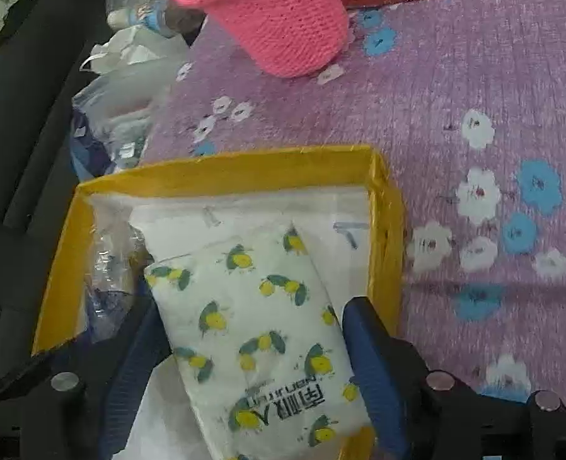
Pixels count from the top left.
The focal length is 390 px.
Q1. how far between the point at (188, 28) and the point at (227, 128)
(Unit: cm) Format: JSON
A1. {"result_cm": 77}

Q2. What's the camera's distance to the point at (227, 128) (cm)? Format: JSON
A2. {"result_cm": 27}

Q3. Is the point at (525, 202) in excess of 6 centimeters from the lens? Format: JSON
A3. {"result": true}

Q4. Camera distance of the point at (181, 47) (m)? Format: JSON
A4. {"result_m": 0.85}

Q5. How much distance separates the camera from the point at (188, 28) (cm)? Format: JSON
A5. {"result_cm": 88}

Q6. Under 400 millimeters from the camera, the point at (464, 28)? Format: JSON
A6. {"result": true}

